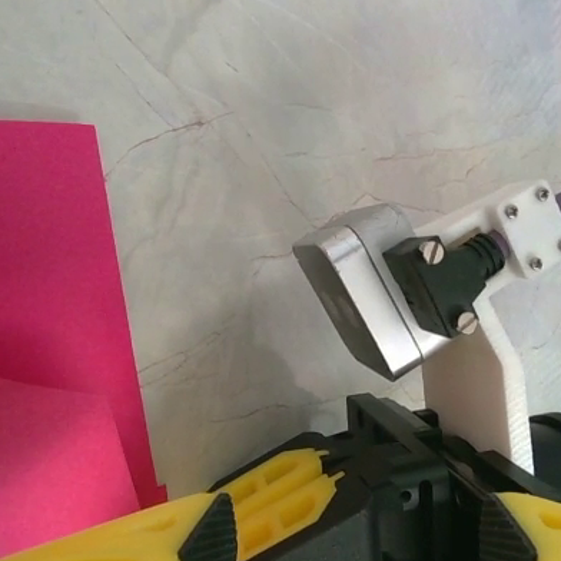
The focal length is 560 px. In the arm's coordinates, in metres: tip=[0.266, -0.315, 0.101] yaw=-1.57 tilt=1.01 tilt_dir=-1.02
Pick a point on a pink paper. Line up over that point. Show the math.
Pink paper: at (12, 285)
Spot straight below the gripper: (95, 452)
Offset right in the picture ~ -0.019 m
Offset up in the picture ~ 0.042 m
Picture right, in the arm's axes = (cos(yaw), sin(yaw)) = (cos(-1.57), sin(-1.57)) = (0.001, -1.000)
Picture up, in the arm's axes = (-sin(yaw), cos(yaw)) = (1.000, 0.001)
Move = offset right * picture right + offset up * picture up = -0.019 * (0.001, -1.000) + 0.042 * (1.000, 0.001) = (0.042, 0.019) m
Target = tip + move = (0.266, -0.315) + (0.042, 0.019) = (0.308, -0.296) m
Length of the move = sqrt(0.042**2 + 0.019**2) = 0.046 m
Already lined up (within 0.02 m)? 0.046 >= 0.02, so no
